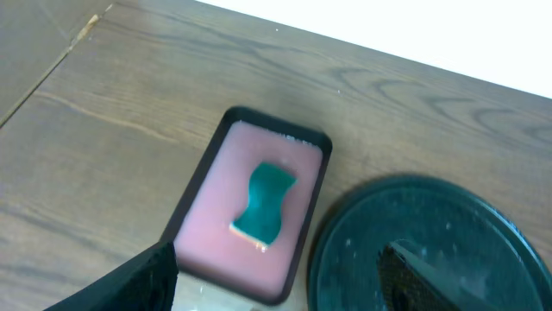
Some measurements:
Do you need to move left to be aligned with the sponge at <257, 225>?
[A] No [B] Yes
B
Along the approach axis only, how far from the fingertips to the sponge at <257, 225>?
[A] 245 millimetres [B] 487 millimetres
A
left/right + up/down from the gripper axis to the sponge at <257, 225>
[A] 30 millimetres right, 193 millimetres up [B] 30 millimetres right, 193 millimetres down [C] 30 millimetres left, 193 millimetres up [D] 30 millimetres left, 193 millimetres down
D
